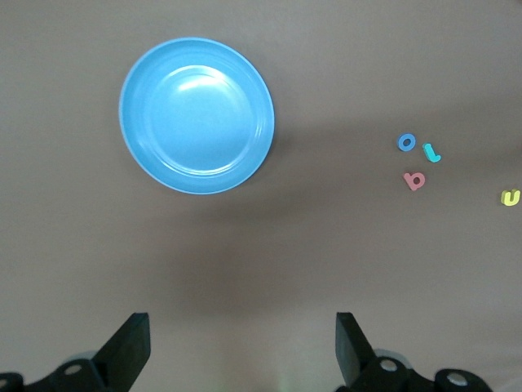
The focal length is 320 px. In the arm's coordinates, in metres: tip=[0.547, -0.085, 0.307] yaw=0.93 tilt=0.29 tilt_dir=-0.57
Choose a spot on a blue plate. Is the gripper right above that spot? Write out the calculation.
Blue plate: at (196, 114)
Where the gripper would land: (250, 167)
Offset right in the image ≈ -0.070 m
Offset up in the image ≈ 0.070 m
Image right, in the arm's axes = (cos(yaw), sin(yaw)) = (cos(0.93), sin(0.93)) = (0.598, 0.802)
Image up, in the arm's axes = (-sin(yaw), cos(yaw)) = (-0.802, 0.598)
Move = offset right × image right + offset up × image up = -0.070 × (0.598, 0.802) + 0.070 × (-0.802, 0.598) = (-0.098, -0.014) m
New position = tip + move = (0.547, -0.085) + (-0.098, -0.014) = (0.449, -0.099) m
Distance to move = √((-0.098)² + (-0.014)²) = 0.099 m
Lined up (within 0.02 m)? 0.099 ≥ 0.02, so no
